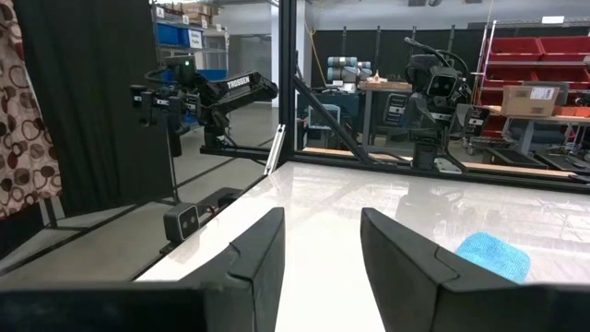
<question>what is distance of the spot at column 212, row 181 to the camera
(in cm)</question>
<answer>304.5 centimeters</answer>
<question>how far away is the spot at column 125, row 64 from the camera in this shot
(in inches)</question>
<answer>83.7 inches</answer>
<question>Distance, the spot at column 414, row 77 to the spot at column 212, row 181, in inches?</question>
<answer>104.9 inches</answer>
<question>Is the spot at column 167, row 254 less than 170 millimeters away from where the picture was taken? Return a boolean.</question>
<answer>false</answer>
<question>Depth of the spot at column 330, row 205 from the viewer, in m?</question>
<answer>0.618 meters</answer>
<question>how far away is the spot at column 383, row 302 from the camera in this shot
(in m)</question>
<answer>0.084 meters</answer>
